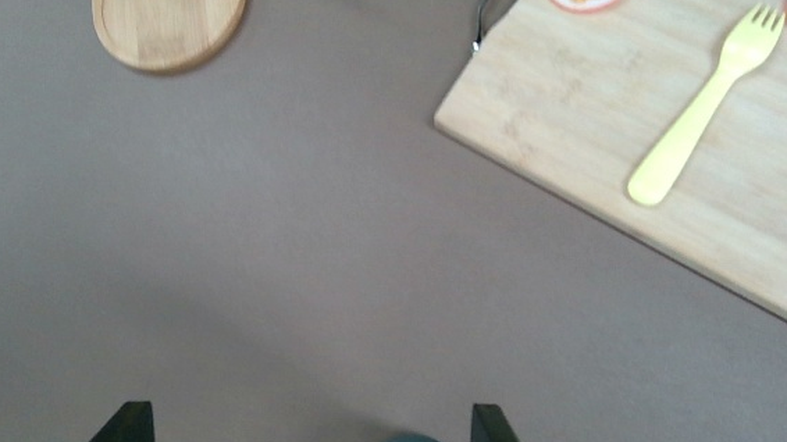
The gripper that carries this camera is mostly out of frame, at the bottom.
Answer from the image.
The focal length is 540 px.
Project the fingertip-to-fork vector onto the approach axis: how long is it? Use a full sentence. Depth-wise, along the approach, the fork lies in front of the fingers by 19.3 centimetres.
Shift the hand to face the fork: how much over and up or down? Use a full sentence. To aim the arm at the fork, jog it 26.9 centimetres right and 16.8 centimetres up.
